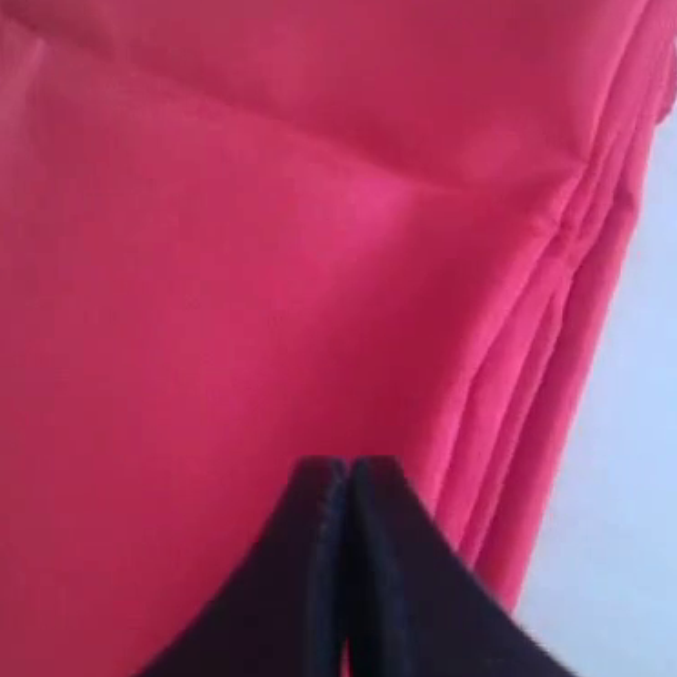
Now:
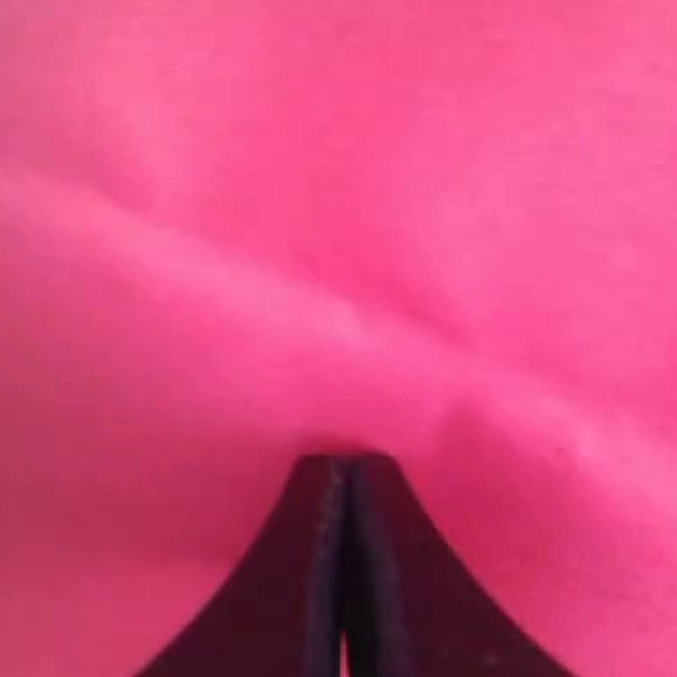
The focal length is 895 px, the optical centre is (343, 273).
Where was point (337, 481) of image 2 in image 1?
on the gripper
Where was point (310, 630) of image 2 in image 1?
on the gripper
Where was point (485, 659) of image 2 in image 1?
on the gripper
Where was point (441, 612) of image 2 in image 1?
on the gripper
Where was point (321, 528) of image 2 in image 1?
on the gripper
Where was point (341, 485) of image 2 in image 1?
on the gripper
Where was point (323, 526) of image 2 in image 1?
on the gripper
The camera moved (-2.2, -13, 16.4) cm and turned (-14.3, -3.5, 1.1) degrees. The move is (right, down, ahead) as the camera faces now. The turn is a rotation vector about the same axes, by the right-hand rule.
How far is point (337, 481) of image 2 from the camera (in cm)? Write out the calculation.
In image 1: it moves with the camera, so can't triangulate
Depth ≈ 10.7 cm
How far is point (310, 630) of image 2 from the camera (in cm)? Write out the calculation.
In image 1: it moves with the camera, so can't triangulate
Depth ≈ 7.7 cm
